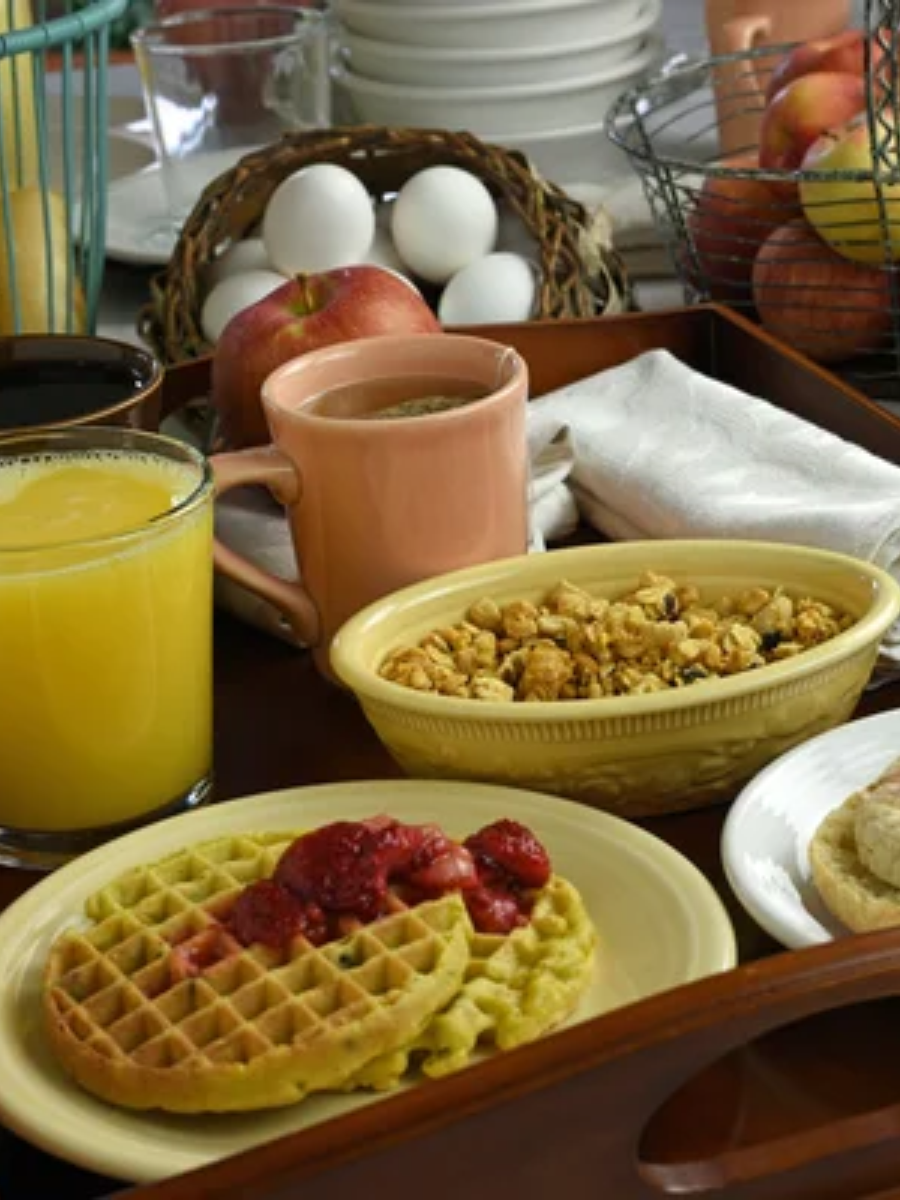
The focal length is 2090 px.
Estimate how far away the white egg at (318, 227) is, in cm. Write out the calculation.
Edges: (261, 222), (375, 222)
Real span: about 7.4 cm
Apparent span = 375 - 261 = 114 px
Depth = focal length * real span / apparent span = 2090 * 7.4 / 114 = 135.7 cm
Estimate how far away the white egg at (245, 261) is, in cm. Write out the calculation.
Edges: (208, 274), (268, 259)
Real span: about 4.2 cm
Apparent span = sqrt((268 - 208)^2 + (274 - 259)^2) = 62 px
Depth = focal length * real span / apparent span = 2090 * 4.2 / 62 = 141.6 cm
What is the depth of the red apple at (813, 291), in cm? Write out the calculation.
Edges: (756, 254), (887, 337)
Real span: about 10.2 cm
Apparent span = sqrt((887 - 756)^2 + (337 - 254)^2) = 155 px
Depth = focal length * real span / apparent span = 2090 * 10.2 / 155 = 137.5 cm
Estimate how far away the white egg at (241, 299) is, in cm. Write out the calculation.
Edges: (202, 335), (276, 272)
Real span: about 6.2 cm
Apparent span = sqrt((276 - 202)^2 + (335 - 272)^2) = 97 px
Depth = focal length * real span / apparent span = 2090 * 6.2 / 97 = 133.6 cm
